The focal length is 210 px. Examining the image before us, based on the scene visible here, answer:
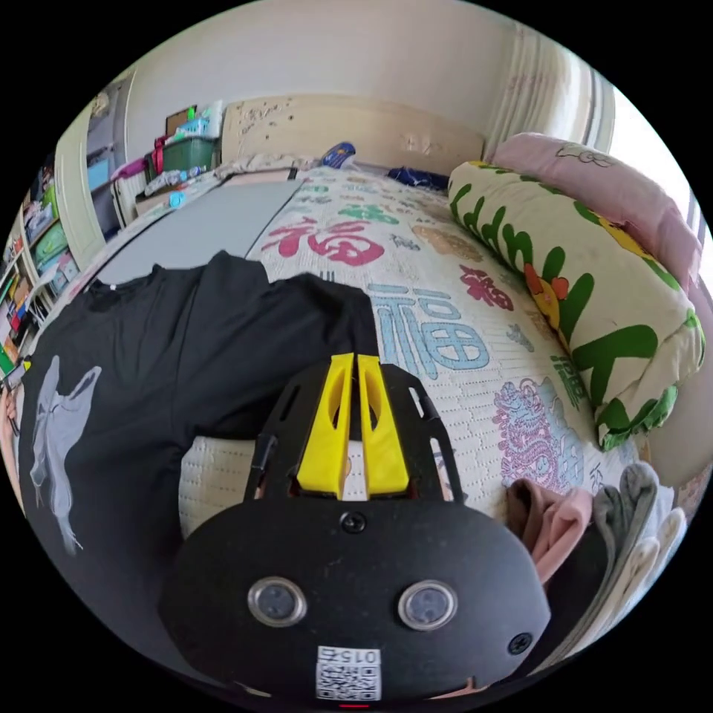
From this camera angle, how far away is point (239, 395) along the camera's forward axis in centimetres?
27.8

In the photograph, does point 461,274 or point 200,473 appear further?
point 461,274

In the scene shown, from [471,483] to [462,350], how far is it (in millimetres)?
258

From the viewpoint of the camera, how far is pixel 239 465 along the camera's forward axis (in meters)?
0.23

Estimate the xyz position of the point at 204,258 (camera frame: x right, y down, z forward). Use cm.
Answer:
(-43.3, -30.3, 47.3)

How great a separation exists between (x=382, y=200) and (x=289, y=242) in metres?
0.85

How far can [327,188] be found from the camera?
3.543 feet

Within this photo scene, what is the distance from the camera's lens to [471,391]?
1.160 feet

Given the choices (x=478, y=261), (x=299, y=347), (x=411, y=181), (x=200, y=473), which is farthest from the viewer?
(x=411, y=181)

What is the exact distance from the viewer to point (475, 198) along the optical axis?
80.0 centimetres

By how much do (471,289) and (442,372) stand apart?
0.38 metres

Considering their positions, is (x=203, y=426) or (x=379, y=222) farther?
(x=379, y=222)

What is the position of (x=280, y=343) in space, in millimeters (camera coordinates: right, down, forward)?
(-121, -33, 332)

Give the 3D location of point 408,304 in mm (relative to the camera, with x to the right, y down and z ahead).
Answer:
(126, -136, 459)

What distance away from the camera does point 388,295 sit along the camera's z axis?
1.524 feet

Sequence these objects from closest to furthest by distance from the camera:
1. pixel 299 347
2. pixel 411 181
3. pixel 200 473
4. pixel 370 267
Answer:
pixel 200 473, pixel 299 347, pixel 370 267, pixel 411 181

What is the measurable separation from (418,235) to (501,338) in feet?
1.85

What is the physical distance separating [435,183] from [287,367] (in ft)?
8.79

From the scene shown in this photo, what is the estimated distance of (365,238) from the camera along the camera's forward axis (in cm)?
63.5

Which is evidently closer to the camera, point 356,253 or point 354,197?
point 356,253

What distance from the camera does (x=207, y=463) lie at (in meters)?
0.23

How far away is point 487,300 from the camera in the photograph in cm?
55.1

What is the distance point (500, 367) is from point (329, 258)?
50.0cm
